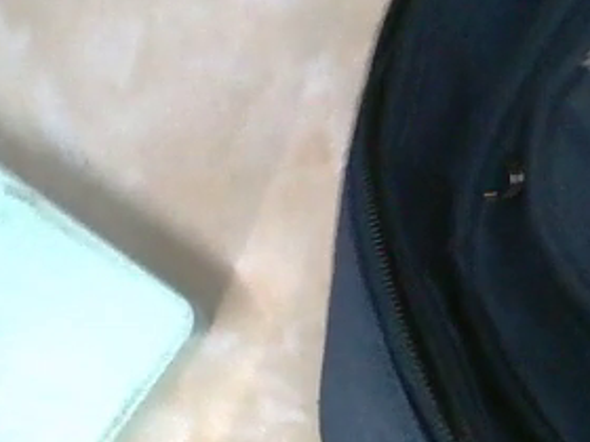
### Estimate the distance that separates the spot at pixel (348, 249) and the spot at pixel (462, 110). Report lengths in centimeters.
5 cm

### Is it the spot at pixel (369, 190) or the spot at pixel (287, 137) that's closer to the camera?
The spot at pixel (369, 190)

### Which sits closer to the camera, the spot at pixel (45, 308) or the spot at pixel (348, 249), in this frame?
The spot at pixel (348, 249)

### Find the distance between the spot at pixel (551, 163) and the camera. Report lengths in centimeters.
19 cm

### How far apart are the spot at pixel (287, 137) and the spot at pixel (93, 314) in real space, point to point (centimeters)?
8 cm

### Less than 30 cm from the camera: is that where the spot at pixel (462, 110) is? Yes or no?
Yes

